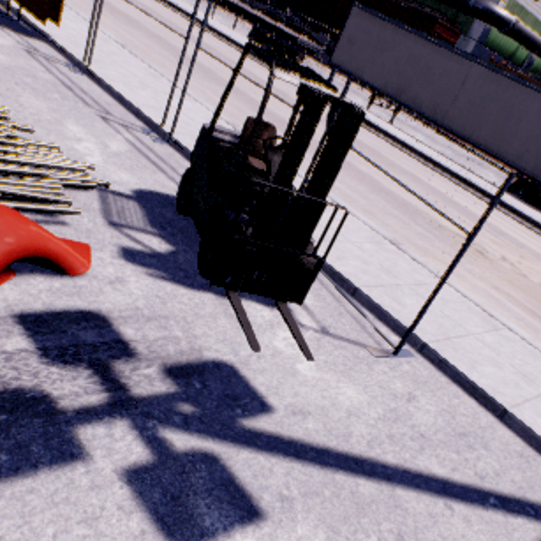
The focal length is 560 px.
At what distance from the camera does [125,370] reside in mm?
4457

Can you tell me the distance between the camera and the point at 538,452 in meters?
6.09

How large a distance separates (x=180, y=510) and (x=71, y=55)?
11846mm

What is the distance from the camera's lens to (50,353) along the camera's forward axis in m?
4.28

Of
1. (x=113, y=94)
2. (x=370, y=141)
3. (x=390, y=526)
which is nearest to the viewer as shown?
(x=390, y=526)

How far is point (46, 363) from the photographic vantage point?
13.6ft

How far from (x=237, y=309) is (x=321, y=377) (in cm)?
116

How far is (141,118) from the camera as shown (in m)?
11.2

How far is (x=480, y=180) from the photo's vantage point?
23111 millimetres

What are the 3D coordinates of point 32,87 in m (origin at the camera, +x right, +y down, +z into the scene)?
(-4.06, -2.98, 10.26)

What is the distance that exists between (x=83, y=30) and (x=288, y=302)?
12.1 metres

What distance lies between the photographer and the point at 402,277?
29.5 ft

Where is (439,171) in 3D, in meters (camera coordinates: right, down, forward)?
(6.13, -3.35, 22.14)

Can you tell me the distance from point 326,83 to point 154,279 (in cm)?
293

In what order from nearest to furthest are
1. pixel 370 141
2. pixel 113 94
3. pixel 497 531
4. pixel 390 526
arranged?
pixel 390 526, pixel 497 531, pixel 113 94, pixel 370 141

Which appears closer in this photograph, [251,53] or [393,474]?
[393,474]

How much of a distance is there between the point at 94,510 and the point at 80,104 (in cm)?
877

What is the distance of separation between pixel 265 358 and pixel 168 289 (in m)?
1.29

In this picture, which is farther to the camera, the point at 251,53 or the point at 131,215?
the point at 251,53

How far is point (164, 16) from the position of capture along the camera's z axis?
29.1m

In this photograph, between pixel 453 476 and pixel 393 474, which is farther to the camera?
pixel 453 476

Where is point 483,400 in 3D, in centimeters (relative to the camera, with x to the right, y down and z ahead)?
(250, 156, 657)

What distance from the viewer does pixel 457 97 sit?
26.5 meters
